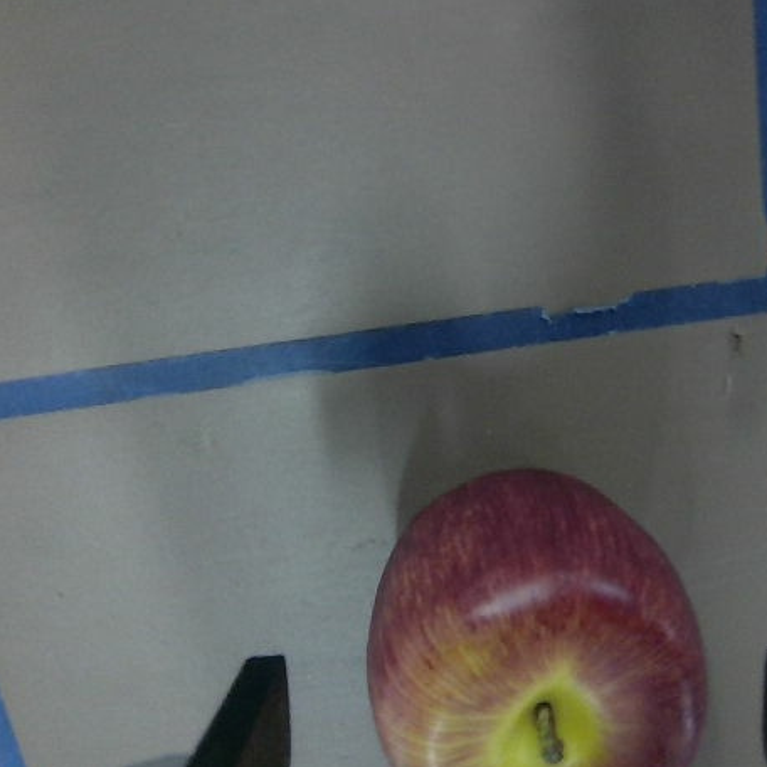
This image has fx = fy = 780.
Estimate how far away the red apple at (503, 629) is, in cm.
16.5
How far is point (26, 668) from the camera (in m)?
0.229
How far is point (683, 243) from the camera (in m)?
0.195
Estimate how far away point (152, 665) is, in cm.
22.8
